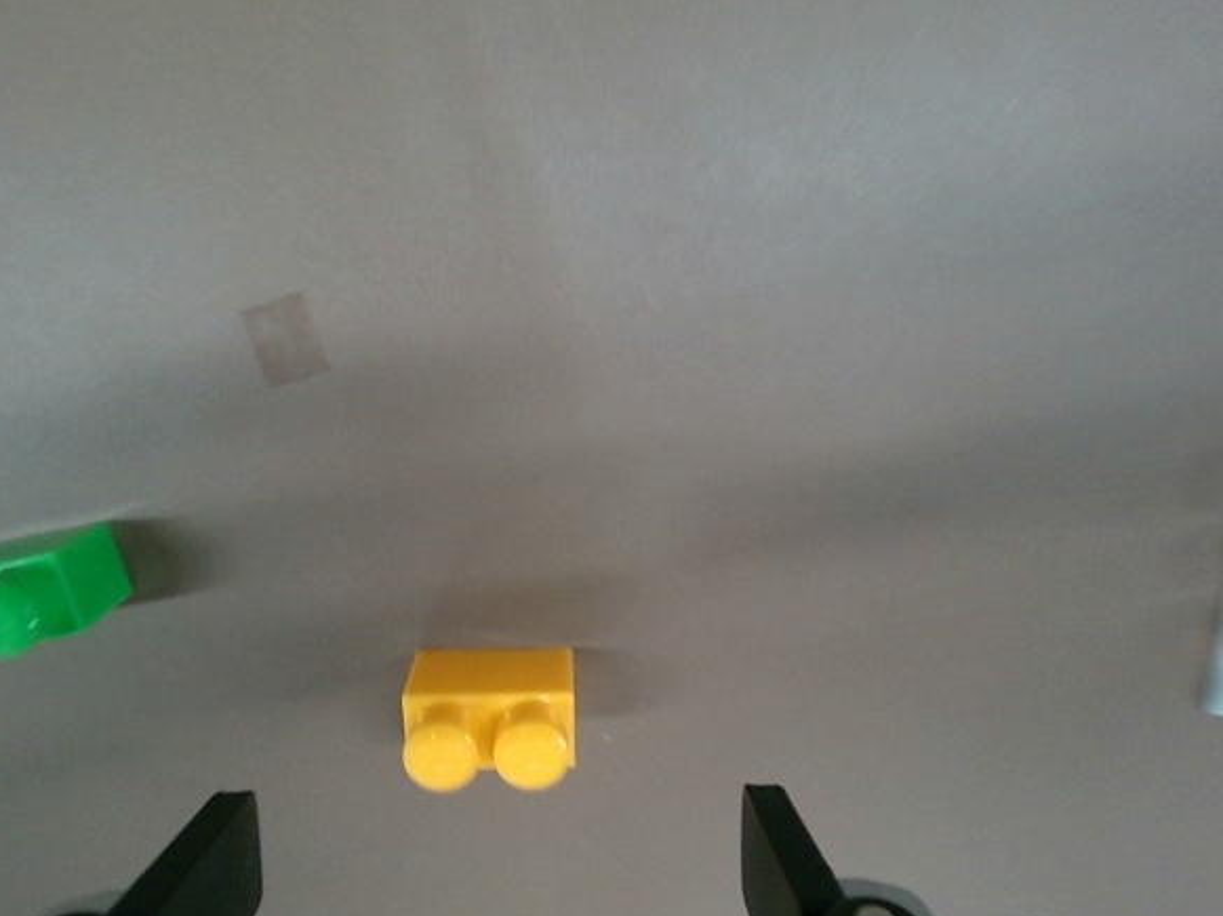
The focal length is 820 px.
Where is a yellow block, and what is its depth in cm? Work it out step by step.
Pixel: (480, 708)
Edges: (405, 721), (573, 717)
Span in the image = sqrt((573 - 405)^2 + (721 - 717)^2) = 168 px
Actual span ≈ 6.1 cm
Distance from the camera = focal length * actual span / span in the image = 820 * 6.1 / 168 = 29.8 cm
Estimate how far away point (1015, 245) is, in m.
0.292
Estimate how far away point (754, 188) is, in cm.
28.4
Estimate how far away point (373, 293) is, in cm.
29.1
